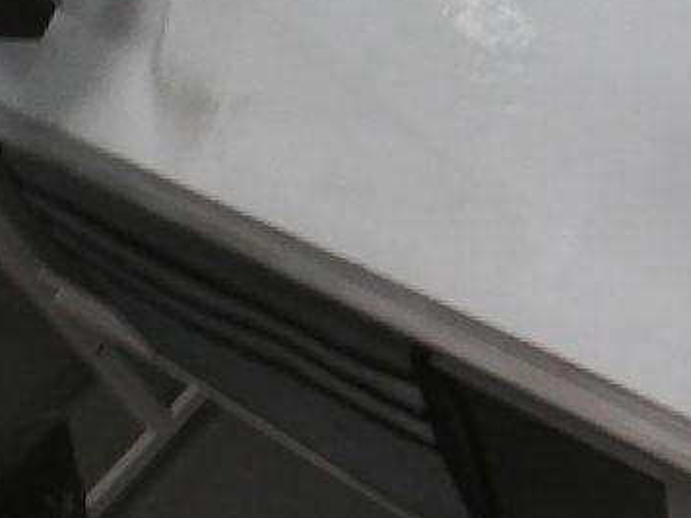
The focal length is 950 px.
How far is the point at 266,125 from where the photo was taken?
41.7 centimetres

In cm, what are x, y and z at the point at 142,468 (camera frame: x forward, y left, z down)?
(130.2, 26.4, 27.5)

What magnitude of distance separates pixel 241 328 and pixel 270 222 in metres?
0.232

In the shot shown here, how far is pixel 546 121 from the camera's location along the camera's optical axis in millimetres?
329

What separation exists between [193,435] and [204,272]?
32.49 inches

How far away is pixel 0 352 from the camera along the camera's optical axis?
1304mm

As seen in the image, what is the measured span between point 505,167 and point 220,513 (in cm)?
105.7

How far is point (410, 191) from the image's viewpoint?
0.374 meters

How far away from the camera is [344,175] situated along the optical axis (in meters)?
0.394

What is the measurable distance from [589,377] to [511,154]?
0.085 metres

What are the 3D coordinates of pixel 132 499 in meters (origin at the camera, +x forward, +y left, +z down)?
(1.364, 0.289, 0.330)

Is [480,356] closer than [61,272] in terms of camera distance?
Yes

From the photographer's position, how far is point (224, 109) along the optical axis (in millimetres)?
432

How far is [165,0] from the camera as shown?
44.3cm

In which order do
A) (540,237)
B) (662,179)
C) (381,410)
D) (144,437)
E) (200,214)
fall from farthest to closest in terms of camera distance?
(144,437), (381,410), (200,214), (540,237), (662,179)

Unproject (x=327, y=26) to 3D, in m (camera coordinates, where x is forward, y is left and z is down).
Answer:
(0.386, 0.008, -0.095)

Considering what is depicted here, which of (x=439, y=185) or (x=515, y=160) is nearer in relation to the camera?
(x=515, y=160)

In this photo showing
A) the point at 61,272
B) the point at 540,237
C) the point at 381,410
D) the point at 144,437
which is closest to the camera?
the point at 540,237

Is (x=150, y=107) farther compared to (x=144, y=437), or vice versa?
(x=144, y=437)

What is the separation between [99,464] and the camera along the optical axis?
4.455 feet

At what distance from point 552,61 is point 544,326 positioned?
9.6 centimetres

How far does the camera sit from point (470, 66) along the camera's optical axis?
346 mm

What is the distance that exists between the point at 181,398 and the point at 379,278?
37.95 inches
